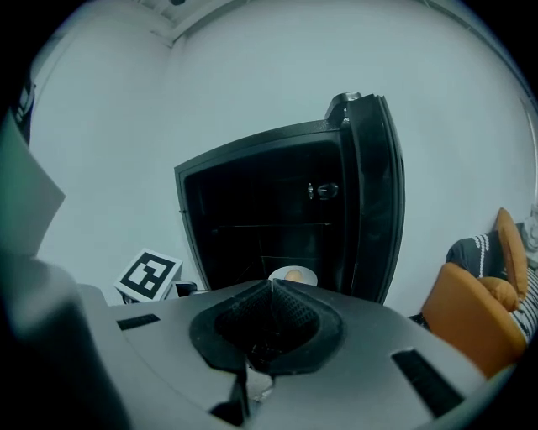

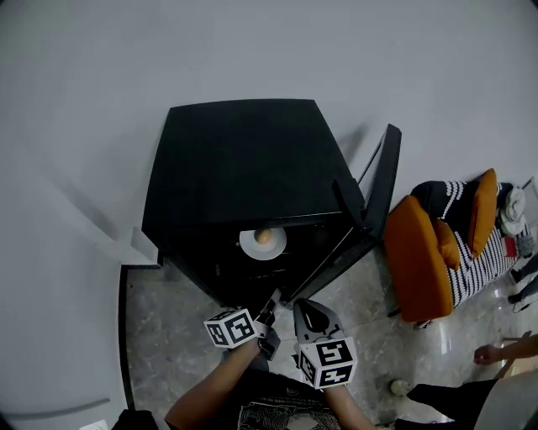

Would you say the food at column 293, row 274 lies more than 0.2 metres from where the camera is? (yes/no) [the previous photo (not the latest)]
Yes
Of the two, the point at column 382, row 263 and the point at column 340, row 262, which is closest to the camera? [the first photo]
The point at column 382, row 263
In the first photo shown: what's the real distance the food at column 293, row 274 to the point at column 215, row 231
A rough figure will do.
Around 0.27 metres
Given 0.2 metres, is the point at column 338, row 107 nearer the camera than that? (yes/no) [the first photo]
Yes
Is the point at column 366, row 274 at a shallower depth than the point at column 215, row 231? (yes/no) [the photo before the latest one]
Yes
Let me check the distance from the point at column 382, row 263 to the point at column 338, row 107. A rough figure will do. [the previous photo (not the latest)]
Around 0.20 metres
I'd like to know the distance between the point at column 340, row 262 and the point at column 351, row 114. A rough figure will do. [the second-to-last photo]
Around 0.21 metres
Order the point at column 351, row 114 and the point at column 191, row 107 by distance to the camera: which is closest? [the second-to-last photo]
The point at column 351, row 114
